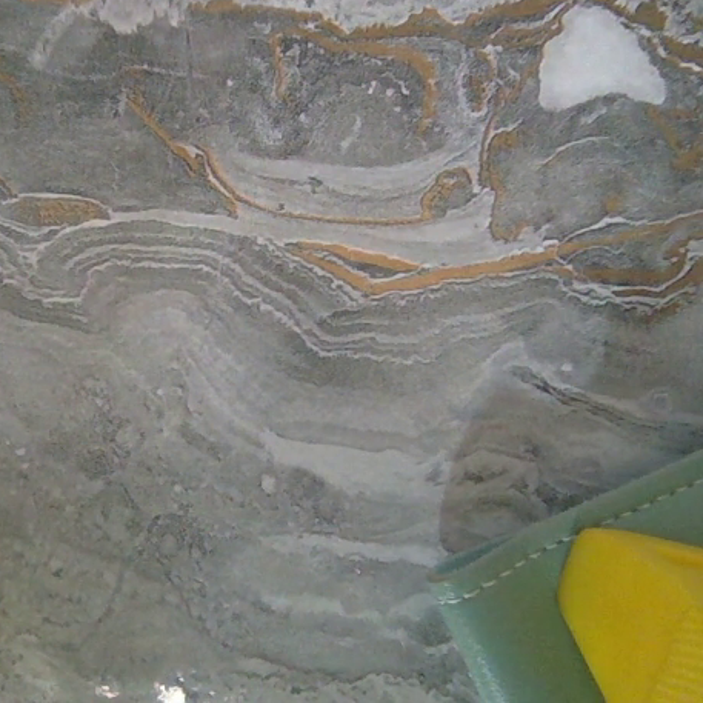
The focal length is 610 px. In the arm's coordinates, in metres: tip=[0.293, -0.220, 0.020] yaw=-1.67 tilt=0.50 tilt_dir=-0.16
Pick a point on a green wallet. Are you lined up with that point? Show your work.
Green wallet: pixel (494, 591)
Going straight down, the gripper lands at: (277, 548)
Error right in the picture: about 0.033 m
Error up in the picture: about -0.004 m
Picture right, in the arm's axes = (cos(yaw), sin(yaw)) = (cos(-1.67), sin(-1.67)) = (-0.099, -0.995)
Picture up, in the arm's axes = (-sin(yaw), cos(yaw)) = (0.995, -0.099)
Move = error right * picture right + error up * picture up = 0.033 * (-0.099, -0.995) + (-0.004) * (0.995, -0.099) = (-0.007, -0.032) m
Goal = tip + move = (0.293, -0.220) + (-0.007, -0.032) = (0.286, -0.252) m
Distance to move = sqrt((-0.007)^2 + (-0.032)^2) = 0.033 m
Lined up (within 0.02 m)? 0.033 >= 0.02, so no
